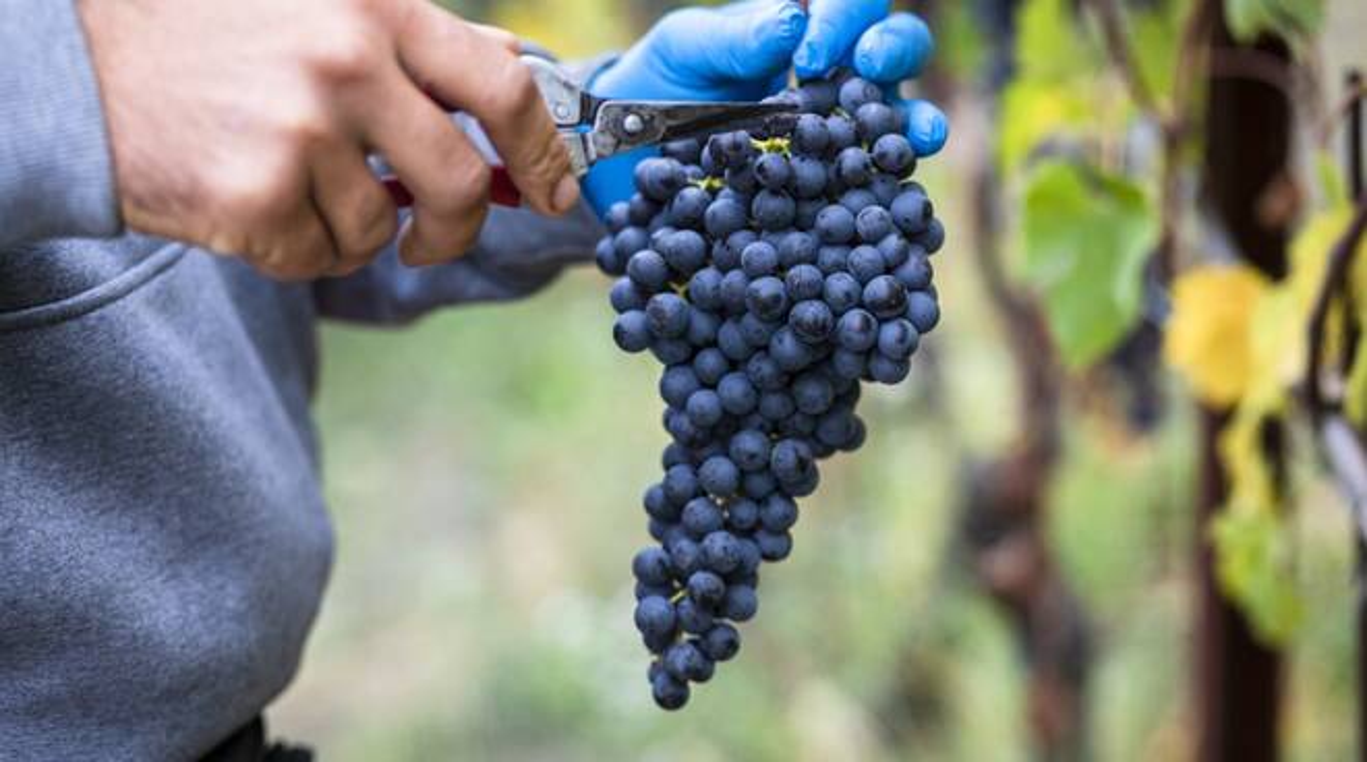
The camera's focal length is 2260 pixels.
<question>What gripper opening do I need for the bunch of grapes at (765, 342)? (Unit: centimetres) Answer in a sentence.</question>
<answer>The real-world width of the bunch of grapes at (765, 342) is close to 9.6 cm.</answer>
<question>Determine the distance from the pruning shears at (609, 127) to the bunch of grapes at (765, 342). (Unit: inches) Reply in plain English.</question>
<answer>Straight-line distance, the pruning shears at (609, 127) to the bunch of grapes at (765, 342): 3.4 in.</answer>
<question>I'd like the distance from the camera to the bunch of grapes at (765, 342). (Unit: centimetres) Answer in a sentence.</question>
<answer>In this image, the depth of the bunch of grapes at (765, 342) is roughly 72.6 cm.</answer>
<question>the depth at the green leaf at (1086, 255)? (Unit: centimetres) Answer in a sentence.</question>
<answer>Relative to the camera, the green leaf at (1086, 255) sits at a depth of 104.7 cm.</answer>
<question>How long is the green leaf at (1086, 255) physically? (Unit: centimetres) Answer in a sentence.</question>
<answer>Judging from the image, the green leaf at (1086, 255) is about 9.1 cm long.</answer>
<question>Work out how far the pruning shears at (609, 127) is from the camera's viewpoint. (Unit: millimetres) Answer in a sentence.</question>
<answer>The pruning shears at (609, 127) sits 735 mm from the camera.</answer>
